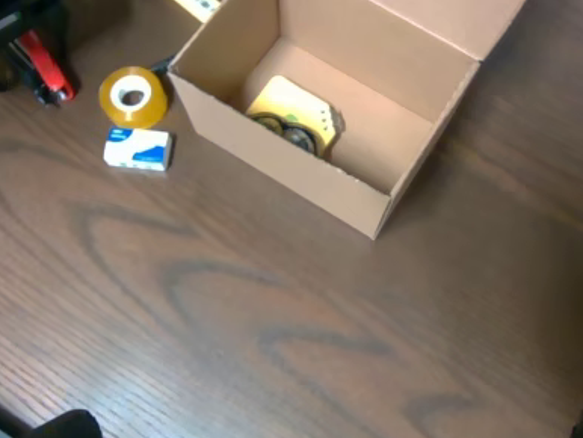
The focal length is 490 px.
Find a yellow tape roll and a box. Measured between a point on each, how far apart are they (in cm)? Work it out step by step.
Yellow tape roll: pixel (132, 95), depth ~ 44.6 cm
Box: pixel (384, 53), depth ~ 42.1 cm
Difference in the image plane ~ 22.9 cm
Depth difference = 44.6 - 42.1 = 2.5 cm
Distance = sqrt(difference in the image plane**2 + depth difference**2) = sqrt(22.9**2 + 2.5**2) = 23.0 cm
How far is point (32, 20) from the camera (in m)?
0.379
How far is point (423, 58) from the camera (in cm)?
39.9
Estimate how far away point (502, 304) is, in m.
0.425
